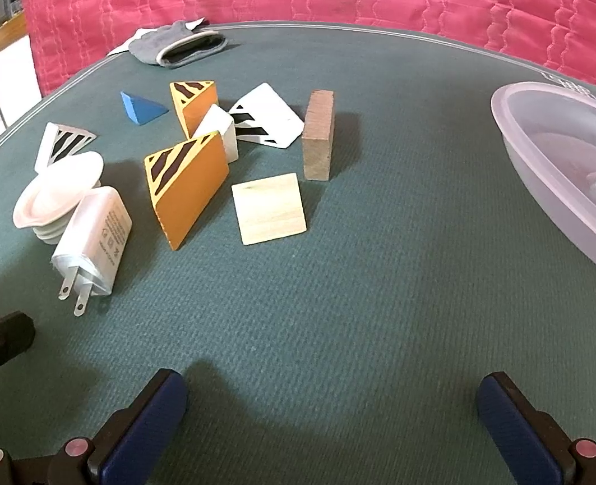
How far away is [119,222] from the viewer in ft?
0.486

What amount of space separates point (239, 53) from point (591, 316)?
392 mm

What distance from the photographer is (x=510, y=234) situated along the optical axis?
14.8 cm

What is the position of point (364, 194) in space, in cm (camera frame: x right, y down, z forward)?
(3.3, -2.4, 17.0)

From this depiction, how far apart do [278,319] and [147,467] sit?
0.071 m

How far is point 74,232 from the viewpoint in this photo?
0.415ft

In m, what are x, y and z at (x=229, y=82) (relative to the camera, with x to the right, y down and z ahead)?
(-0.063, -0.144, 0.284)

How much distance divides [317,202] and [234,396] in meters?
0.098

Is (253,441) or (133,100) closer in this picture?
(253,441)

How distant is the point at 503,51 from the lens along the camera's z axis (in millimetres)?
385

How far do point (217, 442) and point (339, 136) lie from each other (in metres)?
0.179

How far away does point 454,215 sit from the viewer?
15.7 cm

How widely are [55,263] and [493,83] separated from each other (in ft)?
1.260

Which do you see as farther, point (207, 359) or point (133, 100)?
point (133, 100)

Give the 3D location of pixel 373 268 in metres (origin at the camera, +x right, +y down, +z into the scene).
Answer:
(0.031, 0.011, 0.139)

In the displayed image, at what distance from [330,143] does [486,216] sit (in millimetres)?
87

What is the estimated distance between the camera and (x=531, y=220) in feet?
0.505

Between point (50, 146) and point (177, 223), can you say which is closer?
point (177, 223)

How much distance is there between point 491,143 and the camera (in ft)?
0.674

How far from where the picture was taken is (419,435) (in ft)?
0.304

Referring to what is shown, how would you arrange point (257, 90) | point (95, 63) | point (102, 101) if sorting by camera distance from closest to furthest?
1. point (257, 90)
2. point (102, 101)
3. point (95, 63)

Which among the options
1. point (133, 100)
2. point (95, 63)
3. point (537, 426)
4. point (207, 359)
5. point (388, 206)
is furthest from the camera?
point (95, 63)

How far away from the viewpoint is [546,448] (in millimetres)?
53
